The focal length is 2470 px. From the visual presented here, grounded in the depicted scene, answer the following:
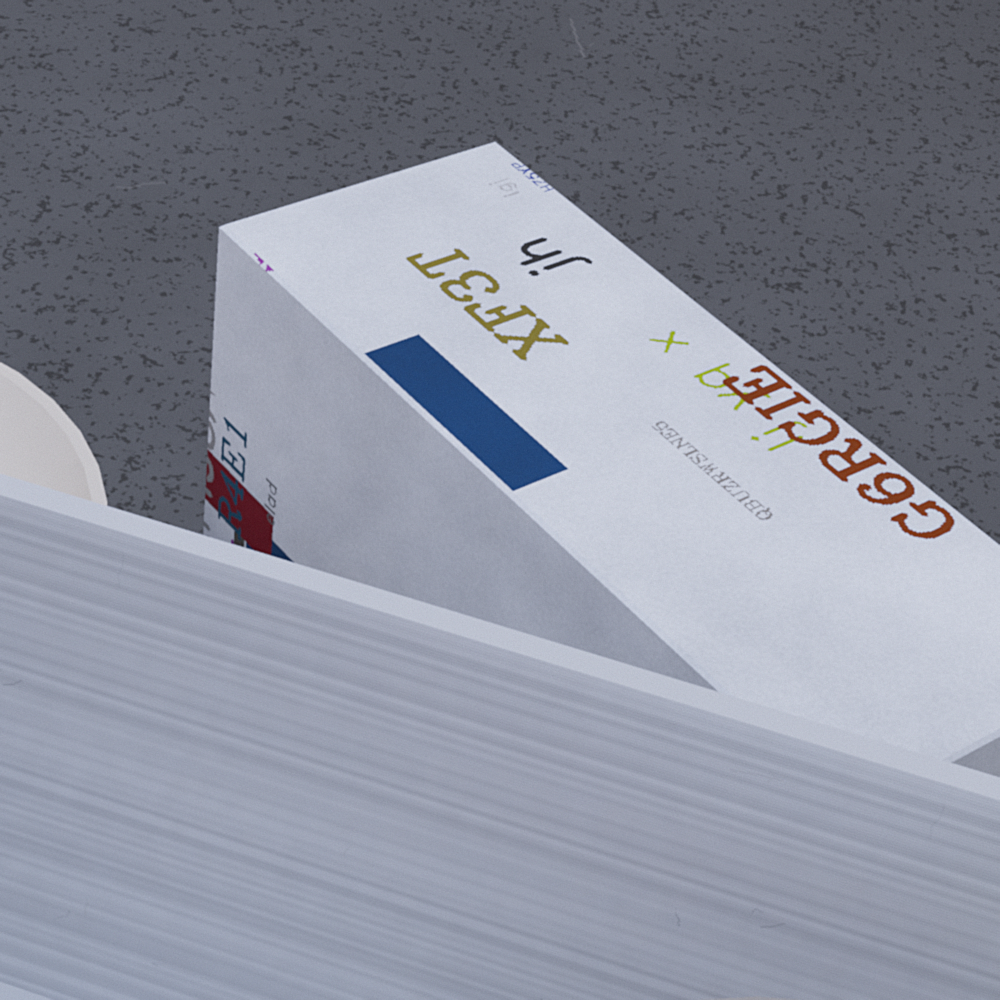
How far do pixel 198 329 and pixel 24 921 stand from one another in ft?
0.698

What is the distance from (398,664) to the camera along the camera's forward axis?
0.372 m

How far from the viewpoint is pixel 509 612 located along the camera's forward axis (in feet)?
1.415

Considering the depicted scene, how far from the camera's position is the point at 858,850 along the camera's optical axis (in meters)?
0.366

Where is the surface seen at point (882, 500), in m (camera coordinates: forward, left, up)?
(0.429, -0.066, 0.000)

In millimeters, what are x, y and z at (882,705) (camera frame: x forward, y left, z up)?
(389, -60, -32)

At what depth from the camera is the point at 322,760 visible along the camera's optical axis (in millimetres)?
390

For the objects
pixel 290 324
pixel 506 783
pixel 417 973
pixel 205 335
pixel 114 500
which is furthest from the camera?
pixel 205 335

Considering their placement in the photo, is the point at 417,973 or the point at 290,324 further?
the point at 290,324

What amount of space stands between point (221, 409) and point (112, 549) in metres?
0.121

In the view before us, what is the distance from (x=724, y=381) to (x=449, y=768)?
0.105 meters

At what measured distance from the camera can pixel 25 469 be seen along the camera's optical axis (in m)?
0.529

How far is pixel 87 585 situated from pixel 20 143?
315 millimetres

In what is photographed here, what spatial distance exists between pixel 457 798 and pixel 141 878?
0.068 meters

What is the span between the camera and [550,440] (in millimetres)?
431

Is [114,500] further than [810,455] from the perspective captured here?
Yes

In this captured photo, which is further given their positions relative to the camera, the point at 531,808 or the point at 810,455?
the point at 810,455

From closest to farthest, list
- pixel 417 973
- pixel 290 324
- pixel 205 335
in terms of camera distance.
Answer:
pixel 417 973
pixel 290 324
pixel 205 335

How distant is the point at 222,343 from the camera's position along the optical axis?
485mm

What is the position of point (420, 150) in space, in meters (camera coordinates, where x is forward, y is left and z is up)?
(0.692, 0.022, 0.098)

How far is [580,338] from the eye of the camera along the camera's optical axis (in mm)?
456

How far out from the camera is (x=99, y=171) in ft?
2.181

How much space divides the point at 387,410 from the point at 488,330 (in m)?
0.026
